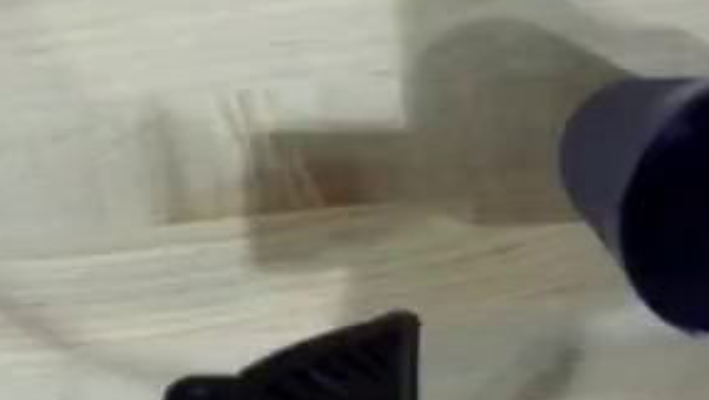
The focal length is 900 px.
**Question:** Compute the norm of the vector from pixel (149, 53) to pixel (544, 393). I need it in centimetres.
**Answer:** The straight-line distance between pixel (149, 53) and pixel (544, 393) is 20.4 centimetres.

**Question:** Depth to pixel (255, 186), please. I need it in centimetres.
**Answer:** The distance from the camera to pixel (255, 186) is 34.3 centimetres.

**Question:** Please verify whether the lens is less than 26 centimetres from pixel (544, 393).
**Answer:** Nope

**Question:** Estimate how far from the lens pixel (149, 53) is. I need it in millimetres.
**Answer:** Pixel (149, 53) lies at roughly 332 millimetres from the camera.

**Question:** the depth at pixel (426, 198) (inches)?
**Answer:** The depth of pixel (426, 198) is 13.7 inches.

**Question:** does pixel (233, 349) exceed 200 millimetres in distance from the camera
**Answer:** Yep

